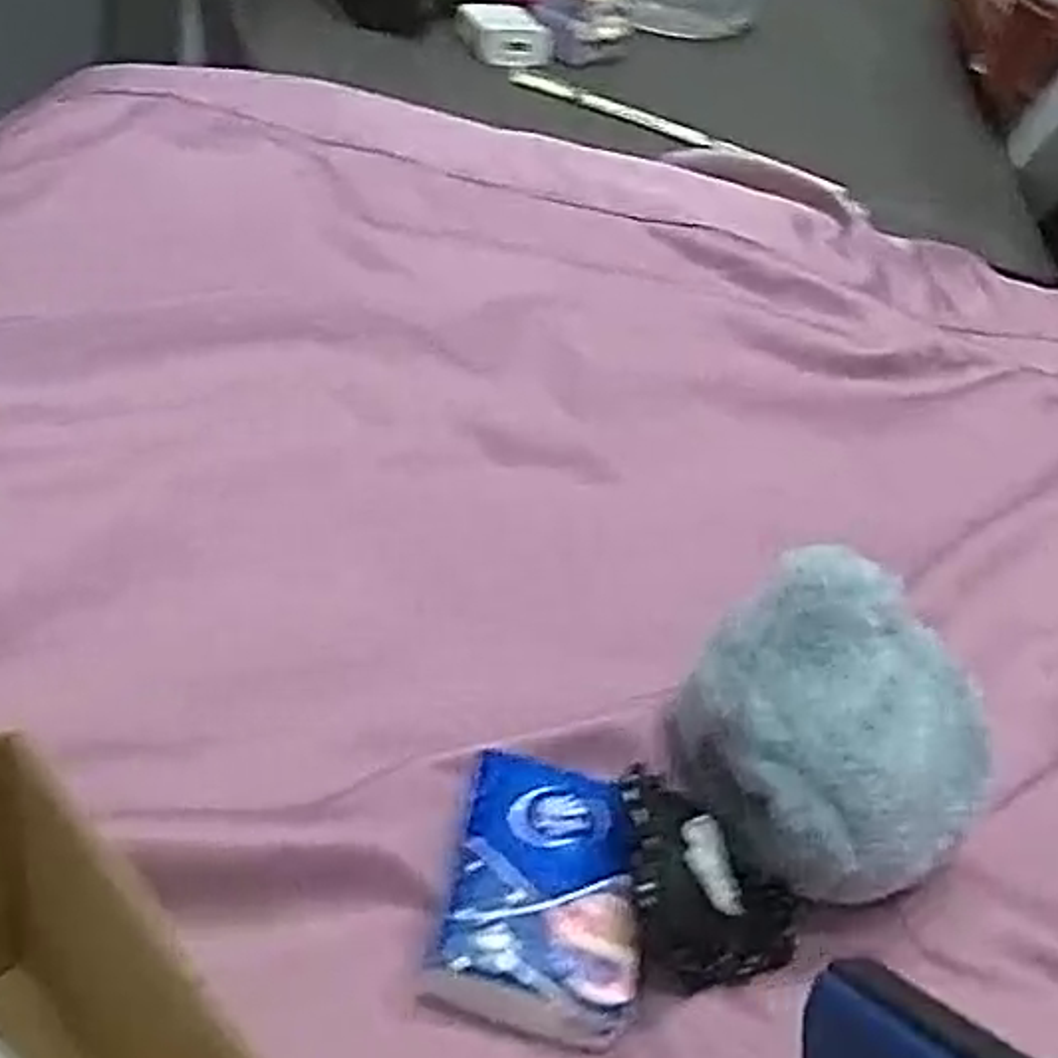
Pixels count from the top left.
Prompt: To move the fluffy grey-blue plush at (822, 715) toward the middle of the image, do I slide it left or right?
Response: left

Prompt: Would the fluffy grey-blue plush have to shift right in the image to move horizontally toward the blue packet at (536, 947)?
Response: no

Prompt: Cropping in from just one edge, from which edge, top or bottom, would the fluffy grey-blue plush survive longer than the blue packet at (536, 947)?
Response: bottom

